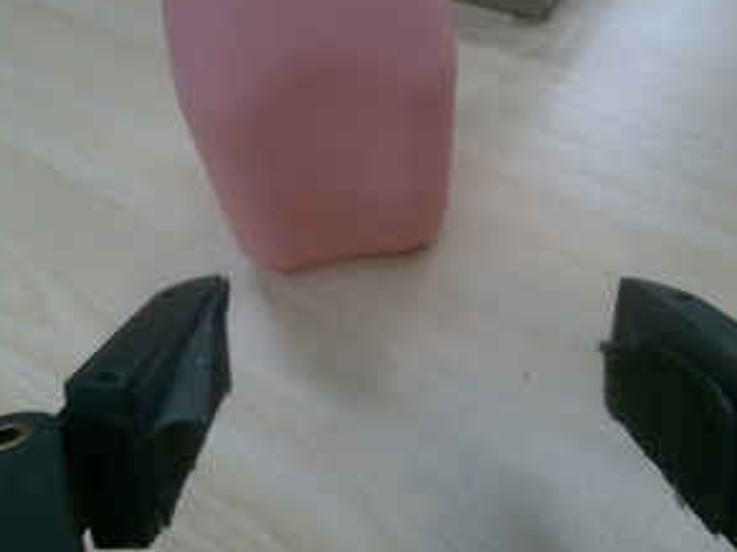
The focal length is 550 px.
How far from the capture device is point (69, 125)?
0.772 feet

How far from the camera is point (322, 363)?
16.2 centimetres

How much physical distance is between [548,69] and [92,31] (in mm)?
226

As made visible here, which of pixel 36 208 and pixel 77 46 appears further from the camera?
pixel 77 46

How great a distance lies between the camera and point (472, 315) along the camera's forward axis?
0.168 m

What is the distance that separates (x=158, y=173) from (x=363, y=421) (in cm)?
13.0

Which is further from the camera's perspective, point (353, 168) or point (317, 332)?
point (317, 332)

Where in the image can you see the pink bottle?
(320, 107)

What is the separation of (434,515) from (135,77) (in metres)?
0.227

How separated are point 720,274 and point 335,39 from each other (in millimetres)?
138

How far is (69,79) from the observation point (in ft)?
0.836

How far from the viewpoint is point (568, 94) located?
0.733ft

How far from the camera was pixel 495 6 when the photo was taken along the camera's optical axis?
0.257 metres

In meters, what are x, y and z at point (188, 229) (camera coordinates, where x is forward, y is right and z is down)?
(0.197, -0.064, -0.017)

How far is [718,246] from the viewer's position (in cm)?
17.6

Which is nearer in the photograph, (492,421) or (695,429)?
(695,429)

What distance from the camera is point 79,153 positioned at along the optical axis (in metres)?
0.225

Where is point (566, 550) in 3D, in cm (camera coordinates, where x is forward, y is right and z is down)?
(13.0, 4.7, 6.5)
